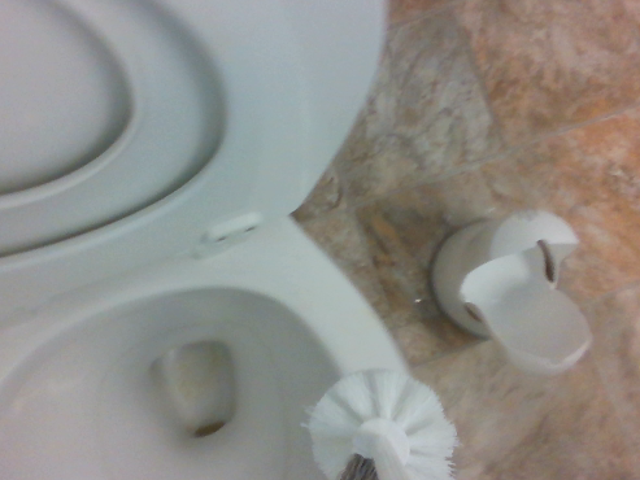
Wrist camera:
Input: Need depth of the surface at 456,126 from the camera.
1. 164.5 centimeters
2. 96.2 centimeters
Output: 2
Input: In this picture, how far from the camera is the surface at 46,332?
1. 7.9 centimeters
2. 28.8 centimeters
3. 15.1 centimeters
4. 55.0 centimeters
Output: 4
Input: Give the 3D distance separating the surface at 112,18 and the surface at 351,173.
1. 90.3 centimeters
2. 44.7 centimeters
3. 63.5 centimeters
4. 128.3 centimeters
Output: 3
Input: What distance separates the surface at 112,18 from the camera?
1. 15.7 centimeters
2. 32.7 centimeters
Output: 2
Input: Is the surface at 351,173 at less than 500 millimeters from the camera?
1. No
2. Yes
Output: 1
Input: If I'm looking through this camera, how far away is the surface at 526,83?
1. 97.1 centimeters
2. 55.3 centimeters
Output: 1
